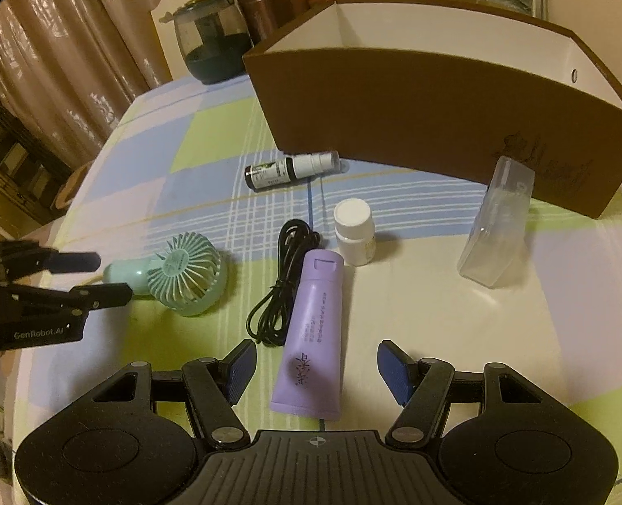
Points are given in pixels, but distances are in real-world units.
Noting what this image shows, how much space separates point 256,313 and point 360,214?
104 millimetres

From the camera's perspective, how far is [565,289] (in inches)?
6.87

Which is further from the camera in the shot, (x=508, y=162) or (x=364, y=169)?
(x=364, y=169)

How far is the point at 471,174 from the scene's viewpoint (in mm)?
238

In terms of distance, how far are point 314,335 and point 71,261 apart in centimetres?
21.1

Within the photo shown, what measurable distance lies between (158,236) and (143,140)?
23.7cm

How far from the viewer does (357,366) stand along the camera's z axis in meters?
0.186

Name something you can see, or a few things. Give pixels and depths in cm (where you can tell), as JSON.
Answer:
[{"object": "brown box", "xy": [421, 107], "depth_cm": 20.6}, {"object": "white pill bottle", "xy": [355, 231], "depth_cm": 19.4}, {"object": "black cable", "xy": [276, 293]}, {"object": "purple tube", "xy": [314, 337], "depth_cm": 18.7}, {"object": "clear plastic case", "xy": [498, 231]}]

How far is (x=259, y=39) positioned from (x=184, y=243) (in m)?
0.395

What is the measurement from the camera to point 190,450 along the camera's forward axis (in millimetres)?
48

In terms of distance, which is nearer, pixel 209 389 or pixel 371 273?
pixel 209 389

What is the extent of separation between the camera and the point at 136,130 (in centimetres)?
45.4

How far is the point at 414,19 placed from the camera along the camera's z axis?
31.3cm

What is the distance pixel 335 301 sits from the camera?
197 millimetres

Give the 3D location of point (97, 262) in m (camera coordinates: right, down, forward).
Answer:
(-0.195, 0.006, 0.232)

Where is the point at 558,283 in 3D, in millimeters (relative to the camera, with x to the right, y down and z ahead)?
(190, 20, 179)

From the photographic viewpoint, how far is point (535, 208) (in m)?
0.217

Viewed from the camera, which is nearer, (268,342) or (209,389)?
(209,389)
